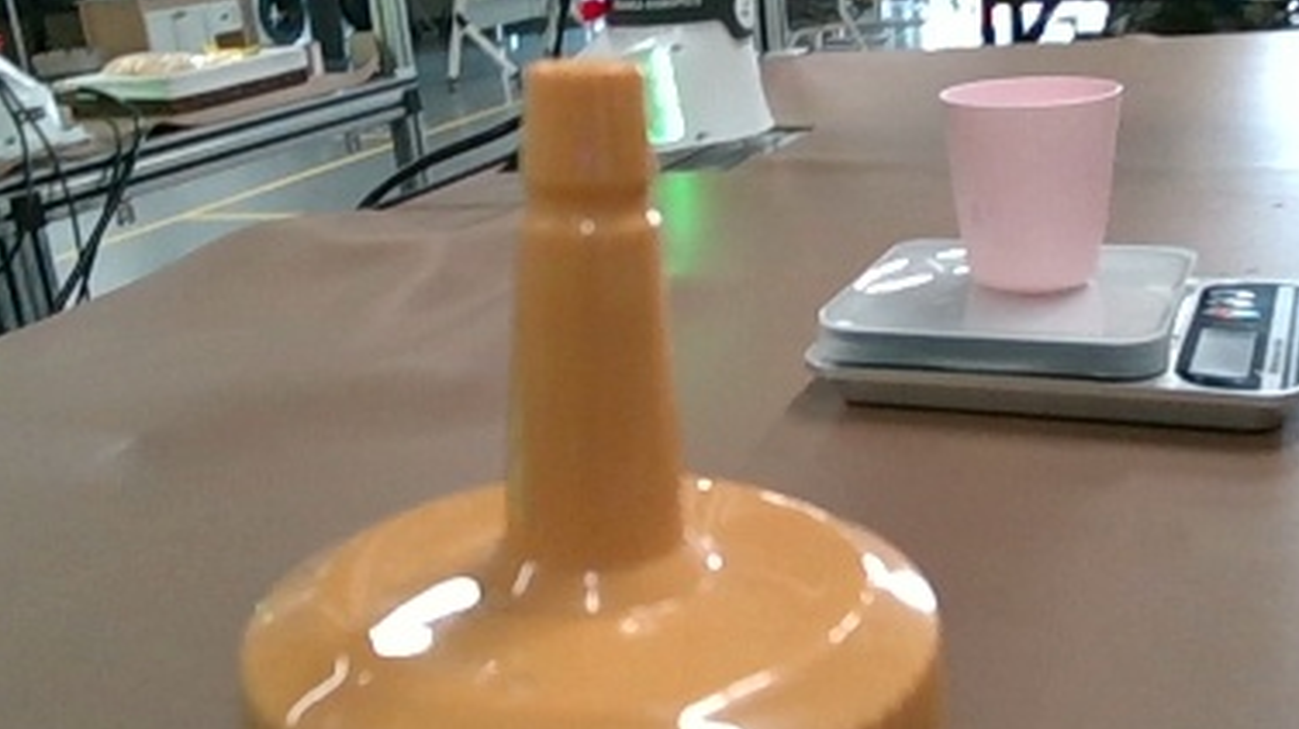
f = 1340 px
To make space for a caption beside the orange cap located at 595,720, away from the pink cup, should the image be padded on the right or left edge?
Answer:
Left.
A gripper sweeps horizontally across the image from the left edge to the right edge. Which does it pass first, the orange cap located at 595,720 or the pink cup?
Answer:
The orange cap.
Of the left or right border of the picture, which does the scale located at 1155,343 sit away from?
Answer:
Left.
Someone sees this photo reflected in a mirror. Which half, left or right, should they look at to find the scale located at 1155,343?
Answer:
Left.
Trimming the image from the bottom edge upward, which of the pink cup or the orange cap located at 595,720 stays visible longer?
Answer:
The pink cup.
